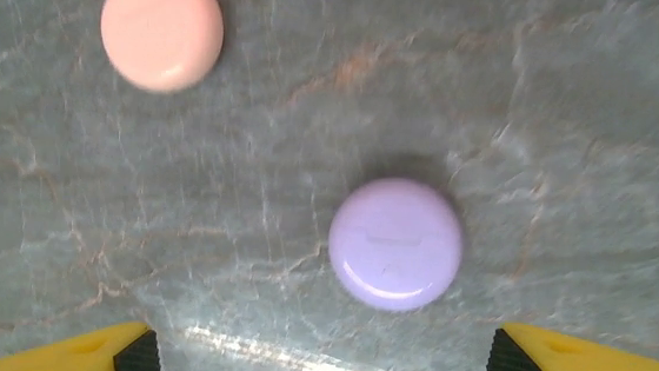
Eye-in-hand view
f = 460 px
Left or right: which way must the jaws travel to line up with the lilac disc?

right

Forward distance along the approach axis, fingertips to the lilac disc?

roughly 7 cm

